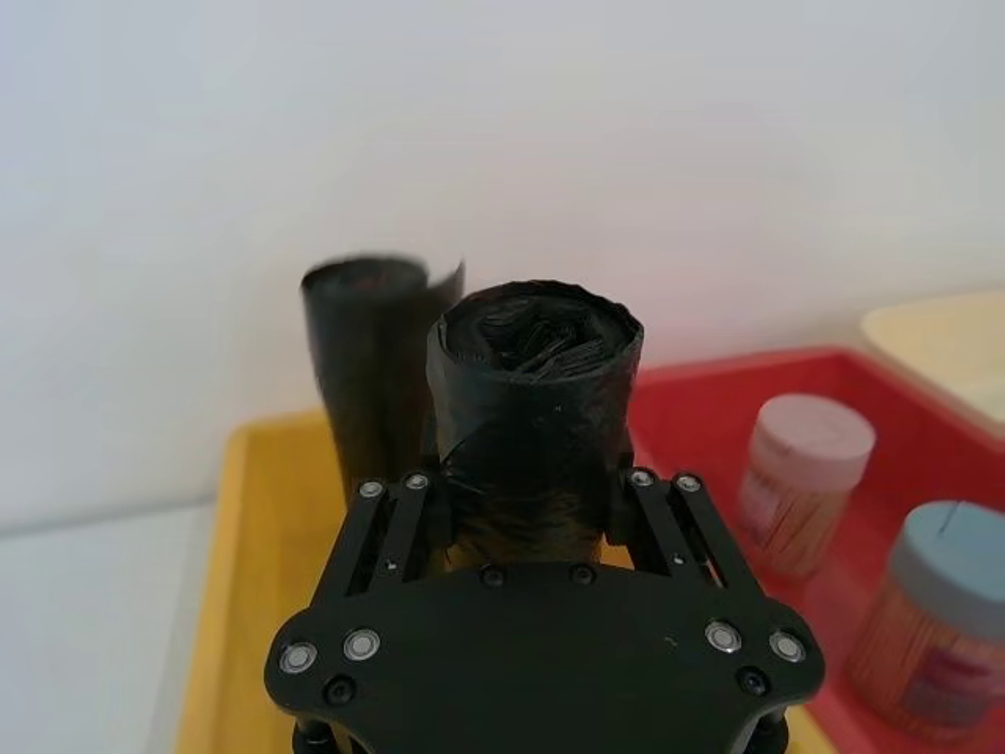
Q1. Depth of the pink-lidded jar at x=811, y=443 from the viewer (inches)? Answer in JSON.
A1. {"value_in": 11.1}

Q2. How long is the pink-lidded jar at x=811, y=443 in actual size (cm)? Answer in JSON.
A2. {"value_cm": 8.8}

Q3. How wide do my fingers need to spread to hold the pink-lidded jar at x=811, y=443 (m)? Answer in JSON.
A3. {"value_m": 0.048}

